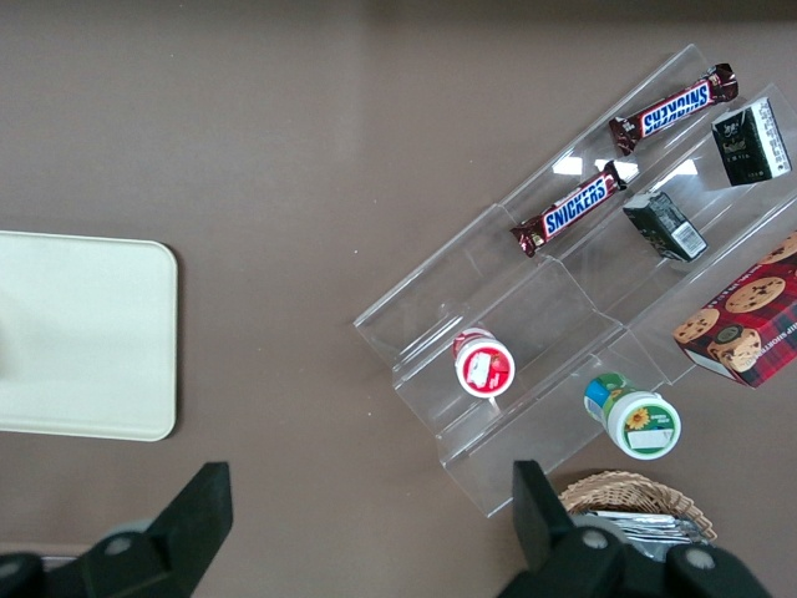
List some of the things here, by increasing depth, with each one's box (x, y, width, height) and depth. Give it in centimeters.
white jar with green label: [584, 373, 97, 87], 37.4 cm
white jar with red label: [453, 328, 63, 71], 41.3 cm
chocolate candy bar: [623, 192, 84, 70], 48.2 cm
chocolate candy bar: [512, 162, 114, 95], 52.1 cm
round wicker basket: [559, 471, 158, 70], 59.3 cm
clear plastic tiered organizer: [355, 45, 442, 471], 59.8 cm

